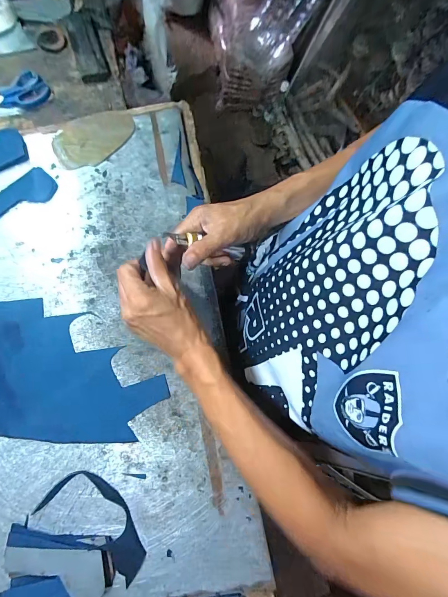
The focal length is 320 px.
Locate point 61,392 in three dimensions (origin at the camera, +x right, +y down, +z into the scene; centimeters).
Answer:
(-24.8, 14.6, 43.6)

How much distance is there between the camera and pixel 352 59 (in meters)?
1.590

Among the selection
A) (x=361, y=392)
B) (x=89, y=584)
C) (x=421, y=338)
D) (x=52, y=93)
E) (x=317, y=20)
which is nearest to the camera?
(x=421, y=338)

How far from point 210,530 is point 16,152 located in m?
0.678

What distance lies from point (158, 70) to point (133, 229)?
74.6cm

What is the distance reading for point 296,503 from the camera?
26.5 centimetres

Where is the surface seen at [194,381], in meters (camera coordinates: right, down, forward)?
(-0.033, 0.091, 0.325)

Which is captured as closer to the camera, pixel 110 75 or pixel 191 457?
pixel 191 457

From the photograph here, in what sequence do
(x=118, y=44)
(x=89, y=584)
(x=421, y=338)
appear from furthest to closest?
(x=118, y=44) > (x=89, y=584) > (x=421, y=338)

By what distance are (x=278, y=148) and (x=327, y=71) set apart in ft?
1.154

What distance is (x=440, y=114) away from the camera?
0.231 m

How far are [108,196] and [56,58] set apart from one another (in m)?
0.337

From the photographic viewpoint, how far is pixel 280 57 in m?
1.612

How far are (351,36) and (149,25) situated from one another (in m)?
0.995

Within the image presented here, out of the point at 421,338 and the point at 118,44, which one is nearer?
the point at 421,338

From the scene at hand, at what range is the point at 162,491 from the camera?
41.6cm

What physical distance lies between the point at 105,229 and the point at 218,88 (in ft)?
5.963

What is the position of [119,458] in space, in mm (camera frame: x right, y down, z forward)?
(-155, 238, 422)

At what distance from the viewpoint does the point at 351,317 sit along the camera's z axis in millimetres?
282

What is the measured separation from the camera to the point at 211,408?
308mm

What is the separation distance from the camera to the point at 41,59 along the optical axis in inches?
25.05

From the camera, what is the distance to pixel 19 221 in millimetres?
511

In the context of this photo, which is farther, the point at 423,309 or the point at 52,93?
the point at 52,93
